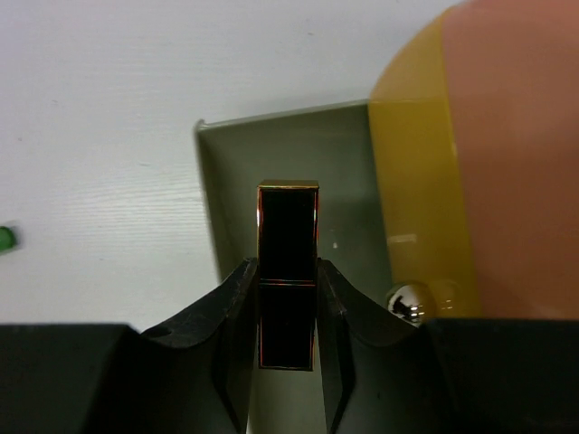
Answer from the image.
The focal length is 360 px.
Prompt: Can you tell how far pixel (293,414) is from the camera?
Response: 267 mm.

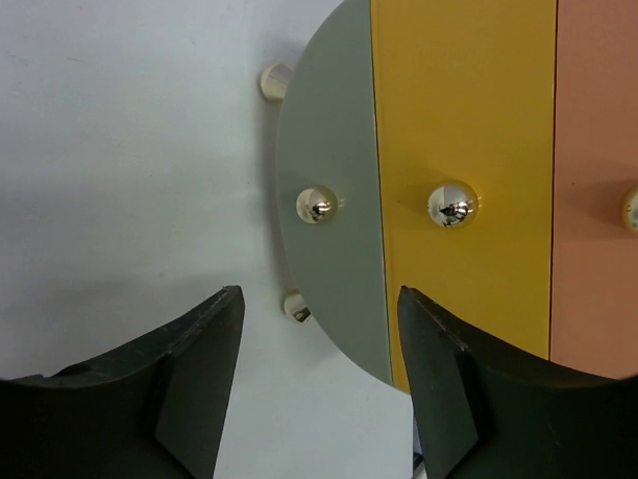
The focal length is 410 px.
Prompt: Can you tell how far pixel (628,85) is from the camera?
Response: 138 mm.

